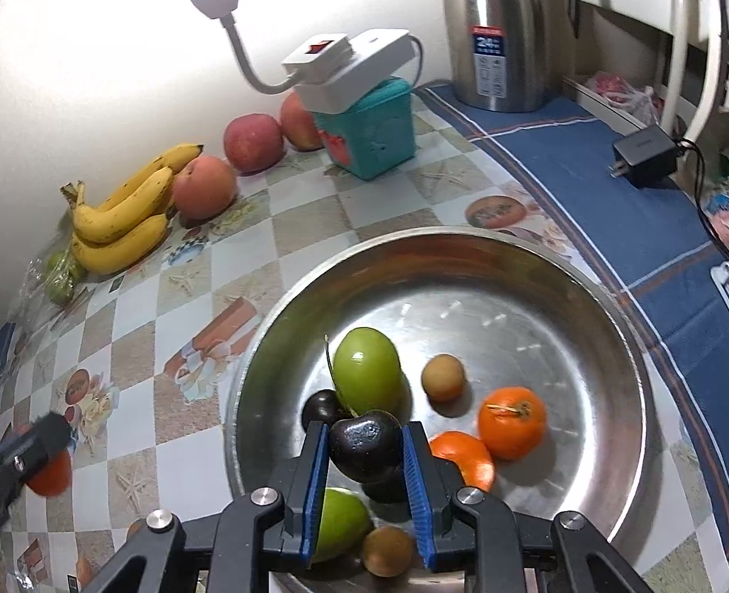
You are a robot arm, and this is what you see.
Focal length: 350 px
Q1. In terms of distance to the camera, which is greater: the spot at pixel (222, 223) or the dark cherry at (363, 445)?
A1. The spot at pixel (222, 223)

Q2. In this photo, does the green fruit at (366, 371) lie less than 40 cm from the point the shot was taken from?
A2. Yes

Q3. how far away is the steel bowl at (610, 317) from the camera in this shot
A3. 15.9 cm

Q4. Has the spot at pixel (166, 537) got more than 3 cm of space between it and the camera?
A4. Yes

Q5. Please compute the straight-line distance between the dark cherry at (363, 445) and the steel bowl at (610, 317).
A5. 15.4 cm

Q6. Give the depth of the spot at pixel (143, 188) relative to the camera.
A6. 32.2 cm

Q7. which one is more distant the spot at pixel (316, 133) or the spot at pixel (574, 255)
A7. The spot at pixel (316, 133)

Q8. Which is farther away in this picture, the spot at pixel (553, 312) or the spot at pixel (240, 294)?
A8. The spot at pixel (240, 294)

